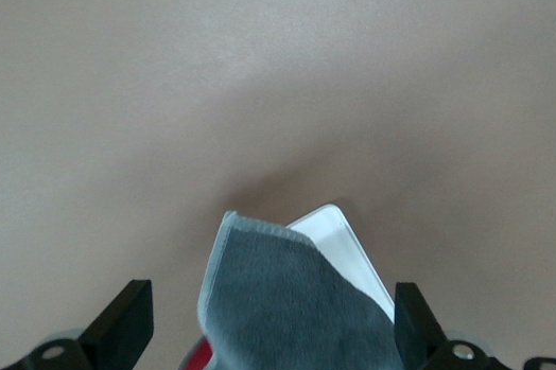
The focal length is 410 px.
Q1. If the robot picked up the white tray at (x=343, y=249) and carried it to the cloth at (x=295, y=311), would that object end up farther from the camera or closer to it than where it started?
[A] farther
[B] closer
A1. B

Q2. does the cloth at (x=295, y=311) sit more than 51 millimeters away from the gripper's straight-ahead line?
[A] No
[B] Yes
A2. A

Q3. Select left or right: which side of the white tray at (x=343, y=249) is the hand on in the photo?
[A] right
[B] left
A3. B

